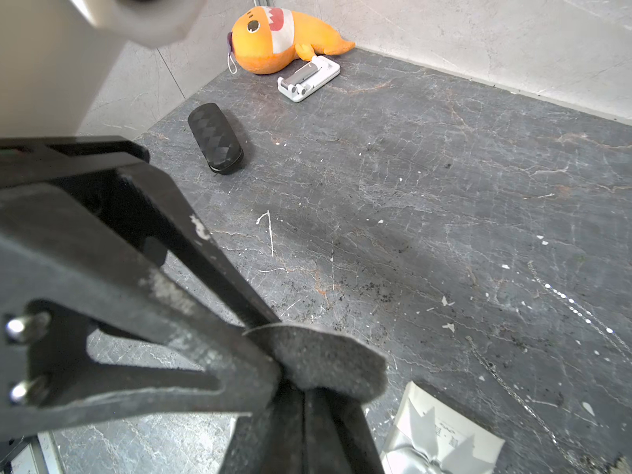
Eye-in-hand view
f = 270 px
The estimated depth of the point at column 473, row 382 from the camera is 0.245 metres.
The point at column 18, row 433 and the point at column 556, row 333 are 0.358 metres apart.
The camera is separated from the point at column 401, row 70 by 0.471 metres.
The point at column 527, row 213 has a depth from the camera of 0.314 metres.
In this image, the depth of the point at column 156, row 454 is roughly 0.251 metres.
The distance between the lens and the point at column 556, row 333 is 0.254 metres.
